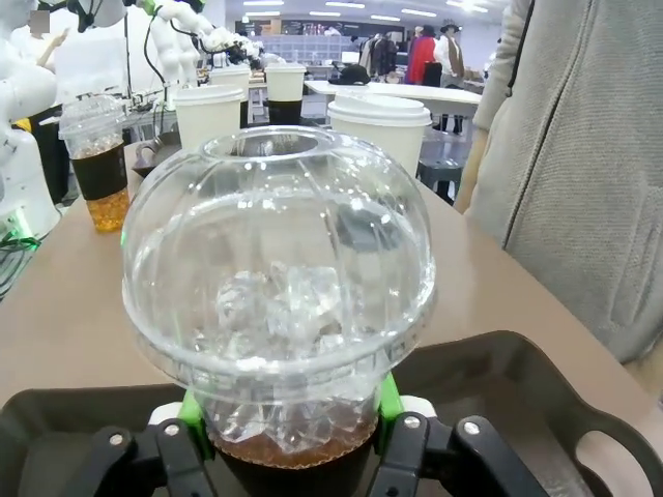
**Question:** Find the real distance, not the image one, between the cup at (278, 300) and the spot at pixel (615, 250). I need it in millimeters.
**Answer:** 421 mm

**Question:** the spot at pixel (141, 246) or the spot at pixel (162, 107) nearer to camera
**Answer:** The spot at pixel (141, 246)

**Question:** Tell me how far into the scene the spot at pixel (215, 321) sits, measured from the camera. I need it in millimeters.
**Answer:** 86 mm

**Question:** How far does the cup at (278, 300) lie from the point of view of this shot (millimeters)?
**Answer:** 87 mm

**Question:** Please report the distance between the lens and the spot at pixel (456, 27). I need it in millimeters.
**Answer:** 4406 mm

